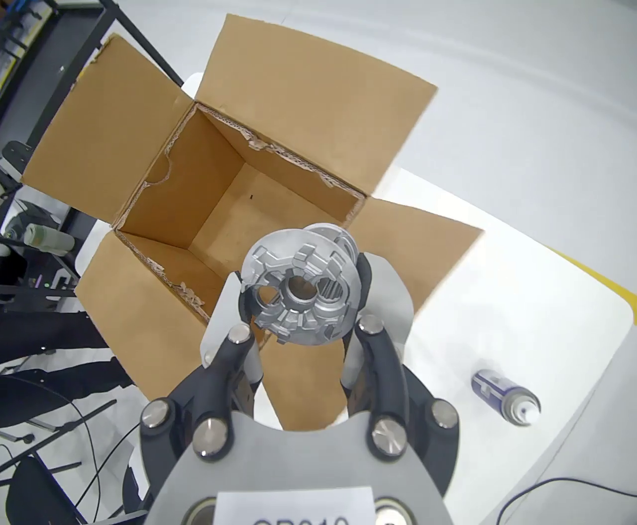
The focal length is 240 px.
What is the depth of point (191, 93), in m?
0.580
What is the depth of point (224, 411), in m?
0.062
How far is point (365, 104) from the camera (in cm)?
25.1
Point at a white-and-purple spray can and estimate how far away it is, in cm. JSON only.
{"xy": [506, 398], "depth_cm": 26.3}
